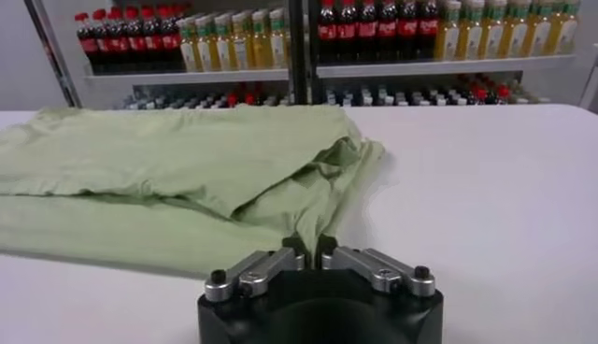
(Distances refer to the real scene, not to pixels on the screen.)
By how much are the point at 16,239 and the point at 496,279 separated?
382 mm

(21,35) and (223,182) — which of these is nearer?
(223,182)

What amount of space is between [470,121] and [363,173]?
0.202 m

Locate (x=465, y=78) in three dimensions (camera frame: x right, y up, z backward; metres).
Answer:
(0.679, 0.405, -1.280)

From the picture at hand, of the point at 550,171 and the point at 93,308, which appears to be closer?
the point at 93,308

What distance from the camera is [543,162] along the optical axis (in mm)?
307

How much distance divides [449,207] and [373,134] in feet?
0.545

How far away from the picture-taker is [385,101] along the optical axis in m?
1.181

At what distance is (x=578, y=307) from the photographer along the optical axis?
17.2cm

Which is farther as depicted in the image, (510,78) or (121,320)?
(510,78)

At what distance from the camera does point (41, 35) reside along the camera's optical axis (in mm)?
1147

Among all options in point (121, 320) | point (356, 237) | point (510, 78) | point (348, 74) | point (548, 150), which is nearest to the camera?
point (121, 320)

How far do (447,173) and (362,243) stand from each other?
135 mm

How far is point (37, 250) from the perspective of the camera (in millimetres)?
246

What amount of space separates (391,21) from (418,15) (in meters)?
0.093

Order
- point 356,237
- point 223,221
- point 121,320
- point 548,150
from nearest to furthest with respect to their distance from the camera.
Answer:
1. point 121,320
2. point 356,237
3. point 223,221
4. point 548,150

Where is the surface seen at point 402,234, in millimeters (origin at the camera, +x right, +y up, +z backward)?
(74, -44, -231)

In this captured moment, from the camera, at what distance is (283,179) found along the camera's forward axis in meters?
0.297

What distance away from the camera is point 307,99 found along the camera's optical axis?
1.138 metres

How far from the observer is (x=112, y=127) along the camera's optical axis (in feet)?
1.478

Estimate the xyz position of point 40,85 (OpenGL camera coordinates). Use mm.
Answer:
(-1735, 596, -2035)

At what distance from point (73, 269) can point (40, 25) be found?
53.71 inches

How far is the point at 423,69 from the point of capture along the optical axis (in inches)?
43.22
